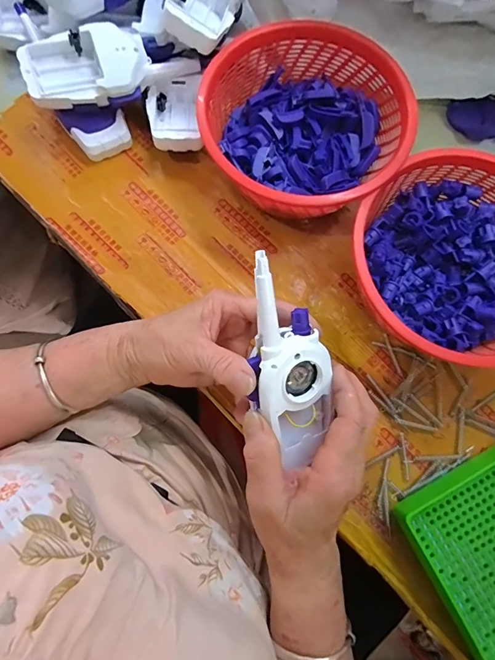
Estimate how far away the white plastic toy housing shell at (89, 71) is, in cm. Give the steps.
Endpoints: (27, 88), (144, 49)
Actual span ≈ 11.6 cm
Apparent span = √((144 − 27)² + (88 − 49)²) = 123 px
Focal length ≈ 370 px
Distance = focal length × actual span ÷ apparent span = 370 × 11.6 ÷ 123 = 34.9 cm
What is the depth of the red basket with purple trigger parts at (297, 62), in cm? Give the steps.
Endpoints: (196, 116), (418, 116)
Actual span ≈ 21.0 cm
Apparent span = 418 − 196 = 222 px
Distance = focal length × actual span ÷ apparent span = 370 × 21.0 ÷ 222 = 35.0 cm
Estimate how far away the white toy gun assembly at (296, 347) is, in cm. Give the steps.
Endpoints: (260, 250), (291, 470)
Actual span ≈ 15.5 cm
Apparent span = √((291 − 260)² + (470 − 250)²) = 222 px
Distance = focal length × actual span ÷ apparent span = 370 × 15.5 ÷ 222 = 25.8 cm
